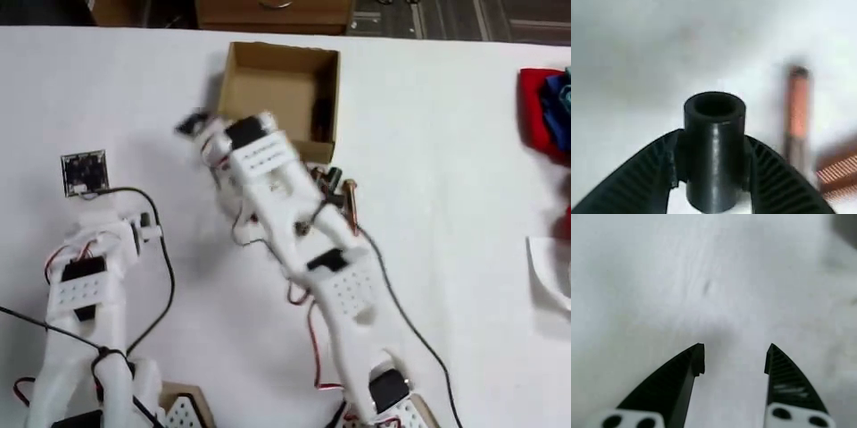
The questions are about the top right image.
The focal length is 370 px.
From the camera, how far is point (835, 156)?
16 cm.
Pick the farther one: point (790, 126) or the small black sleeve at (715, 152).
Point (790, 126).
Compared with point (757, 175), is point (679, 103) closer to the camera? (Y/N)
N.
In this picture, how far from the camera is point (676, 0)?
13 cm.
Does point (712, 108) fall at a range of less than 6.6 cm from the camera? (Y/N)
N.
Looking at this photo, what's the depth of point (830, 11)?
13 cm.
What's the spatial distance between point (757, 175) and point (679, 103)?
6 cm.
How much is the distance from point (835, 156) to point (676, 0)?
10 cm.
